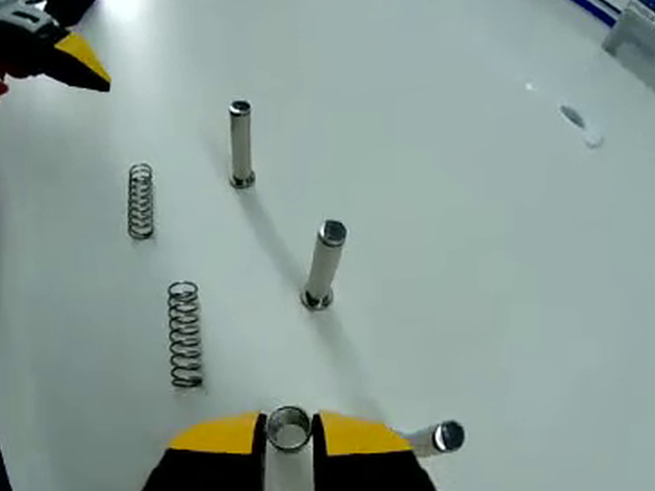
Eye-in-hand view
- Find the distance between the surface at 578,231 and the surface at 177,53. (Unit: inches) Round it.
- 16 inches
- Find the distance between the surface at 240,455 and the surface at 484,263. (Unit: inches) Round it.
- 8 inches
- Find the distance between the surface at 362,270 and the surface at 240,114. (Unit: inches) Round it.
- 4 inches
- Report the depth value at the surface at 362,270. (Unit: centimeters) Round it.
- 22 centimeters
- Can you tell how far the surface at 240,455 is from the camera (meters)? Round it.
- 0.08 meters
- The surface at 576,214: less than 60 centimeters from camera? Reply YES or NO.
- YES
